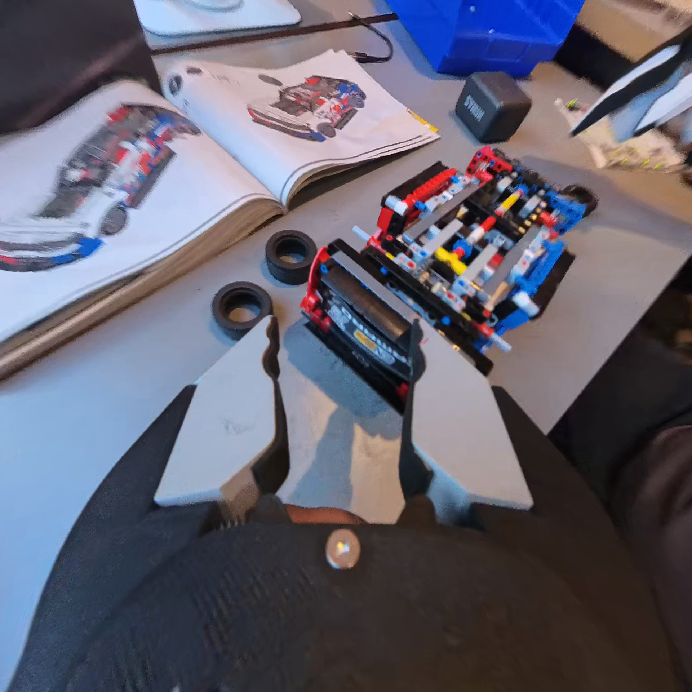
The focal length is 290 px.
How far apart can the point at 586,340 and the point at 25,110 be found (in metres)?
0.561

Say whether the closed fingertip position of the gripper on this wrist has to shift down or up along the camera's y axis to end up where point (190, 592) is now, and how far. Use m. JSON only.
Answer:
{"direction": "down", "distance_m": 0.053}

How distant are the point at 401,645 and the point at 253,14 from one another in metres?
0.653

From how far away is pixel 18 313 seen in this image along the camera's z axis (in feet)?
0.600

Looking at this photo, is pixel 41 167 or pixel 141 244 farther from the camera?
pixel 41 167

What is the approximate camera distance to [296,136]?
0.286m

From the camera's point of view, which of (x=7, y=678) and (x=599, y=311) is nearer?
(x=7, y=678)

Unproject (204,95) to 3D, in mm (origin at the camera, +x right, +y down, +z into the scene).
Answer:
(-139, -245, 284)

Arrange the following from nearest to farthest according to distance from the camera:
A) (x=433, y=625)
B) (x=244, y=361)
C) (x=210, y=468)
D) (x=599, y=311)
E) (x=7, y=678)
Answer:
(x=433, y=625) < (x=210, y=468) < (x=244, y=361) < (x=7, y=678) < (x=599, y=311)

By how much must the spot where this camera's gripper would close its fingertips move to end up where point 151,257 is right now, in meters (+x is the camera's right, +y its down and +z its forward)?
(-0.142, -0.050, 0.059)

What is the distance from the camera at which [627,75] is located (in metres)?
0.289

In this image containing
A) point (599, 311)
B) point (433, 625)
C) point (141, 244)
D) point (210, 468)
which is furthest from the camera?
point (599, 311)

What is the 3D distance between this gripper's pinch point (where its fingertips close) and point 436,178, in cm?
17.0

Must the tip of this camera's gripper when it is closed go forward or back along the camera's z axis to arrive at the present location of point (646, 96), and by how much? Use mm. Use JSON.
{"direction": "forward", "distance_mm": 140}

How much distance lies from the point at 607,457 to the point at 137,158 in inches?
23.09

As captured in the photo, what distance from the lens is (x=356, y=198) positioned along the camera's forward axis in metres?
0.310

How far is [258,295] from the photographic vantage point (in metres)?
0.222

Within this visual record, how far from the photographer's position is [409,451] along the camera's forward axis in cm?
7.2

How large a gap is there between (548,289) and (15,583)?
363mm

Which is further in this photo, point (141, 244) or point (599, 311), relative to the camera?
point (599, 311)

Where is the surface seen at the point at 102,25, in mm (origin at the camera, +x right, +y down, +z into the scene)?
(-208, -273, 247)

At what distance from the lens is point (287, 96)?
1.096ft

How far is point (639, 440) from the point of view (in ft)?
1.163

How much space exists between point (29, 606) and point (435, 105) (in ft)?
2.014

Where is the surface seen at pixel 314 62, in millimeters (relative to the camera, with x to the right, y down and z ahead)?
(-42, -382, 391)

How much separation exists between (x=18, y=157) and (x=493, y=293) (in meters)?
0.399

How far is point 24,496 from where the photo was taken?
168mm
